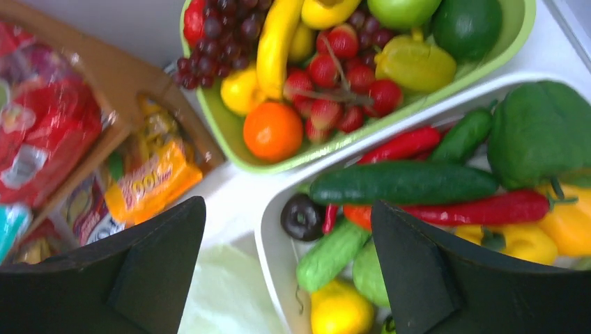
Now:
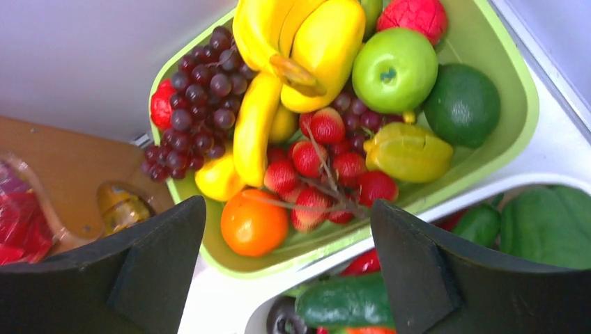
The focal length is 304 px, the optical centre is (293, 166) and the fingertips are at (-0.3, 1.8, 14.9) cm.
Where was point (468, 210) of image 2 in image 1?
[465, 113]
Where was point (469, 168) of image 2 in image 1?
[467, 72]
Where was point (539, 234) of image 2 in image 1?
[521, 116]
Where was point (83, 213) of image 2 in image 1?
[127, 106]
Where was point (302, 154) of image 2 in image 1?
[319, 65]
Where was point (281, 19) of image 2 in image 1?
out of view
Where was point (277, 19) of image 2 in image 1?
out of view
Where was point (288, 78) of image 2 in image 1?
out of view
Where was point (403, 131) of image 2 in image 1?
[411, 41]
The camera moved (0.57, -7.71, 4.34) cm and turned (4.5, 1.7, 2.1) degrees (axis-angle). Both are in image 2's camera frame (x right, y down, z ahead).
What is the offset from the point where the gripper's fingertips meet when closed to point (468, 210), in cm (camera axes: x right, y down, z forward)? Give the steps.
In image 1: (465, 113)
Lens distortion: small
Corrected for the turn = (465, 113) rotated by (-4.5, -1.7, -2.1) degrees = (450, 132)
Parallax in y = 132 − 210 = -78 px
Pixels from centre = 132 − 166 = -34 px
Depth = (focal length × move down − pixels from centre × move ahead) / parallax = (304 × (-7.71) − (-34) × 4.34) / (-78) = (-2343.84 − (-147.56)) / (-78) = -2196.28 / (-78) = 28.2 cm
Right of the camera ≈ 16.5 cm
Down from the camera ≈ 4.1 cm
Offset = (right, down, depth) − fingertips = (16.5, 4.1, 28.2) − (-0.3, 1.8, 14.9) = (16.8, 2.3, 13.3) cm
Between the fingers? no
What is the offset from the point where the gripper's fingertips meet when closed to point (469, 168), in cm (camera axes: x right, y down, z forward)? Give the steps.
In image 1: (467, 72)
Lens distortion: small
Corrected for the turn = (467, 72) rotated by (-4.5, -1.7, -2.1) degrees = (449, 93)
Parallax in y = 93 − 168 = -75 px
Pixels from centre = 93 − 166 = -73 px
Depth = (focal length × move down − pixels from centre × move ahead) / parallax = (304 × (-7.71) − (-73) × 4.34) / (-75) = (-2343.84 − (-316.82)) / (-75) = -2027.02 / (-75) = 27.0 cm
Right of the camera ≈ 15.9 cm
Down from the camera ≈ 0.1 cm
Offset = (right, down, depth) − fingertips = (15.9, 0.1, 27.0) − (-0.3, 1.8, 14.9) = (16.2, -1.7, 12.1) cm
Between the fingers? no
